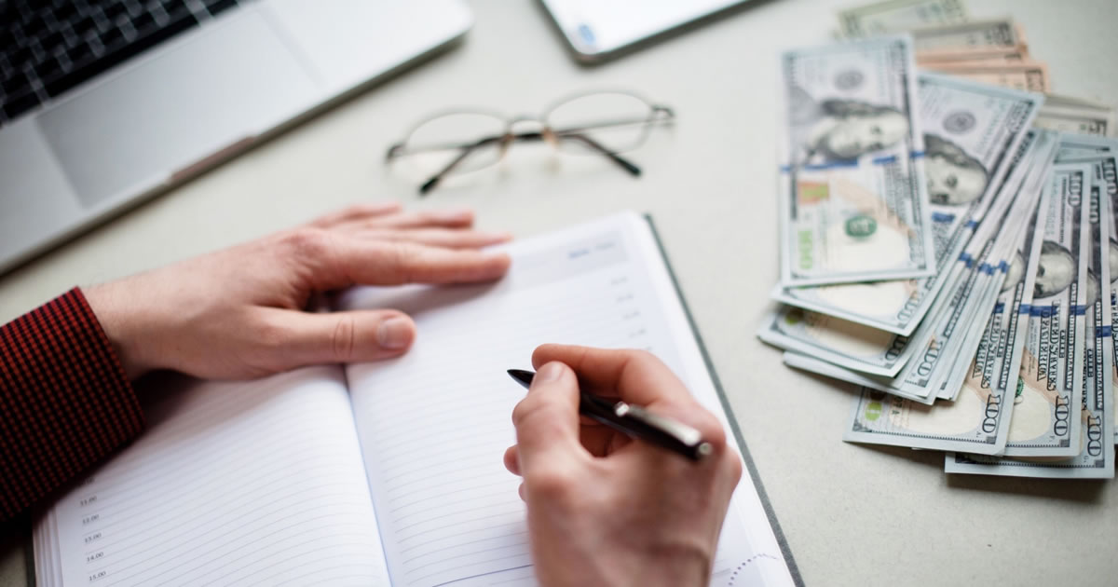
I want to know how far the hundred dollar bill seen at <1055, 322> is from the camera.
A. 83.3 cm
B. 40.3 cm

B

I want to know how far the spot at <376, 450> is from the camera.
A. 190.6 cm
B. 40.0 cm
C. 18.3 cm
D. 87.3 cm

B

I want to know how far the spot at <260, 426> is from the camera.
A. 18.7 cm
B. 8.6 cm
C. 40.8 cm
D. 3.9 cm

C

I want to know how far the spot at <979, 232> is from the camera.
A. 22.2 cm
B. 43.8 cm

B

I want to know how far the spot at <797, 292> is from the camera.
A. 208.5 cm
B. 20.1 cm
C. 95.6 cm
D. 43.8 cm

D

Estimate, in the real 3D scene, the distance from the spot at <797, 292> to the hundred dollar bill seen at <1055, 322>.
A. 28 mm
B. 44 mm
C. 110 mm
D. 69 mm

C

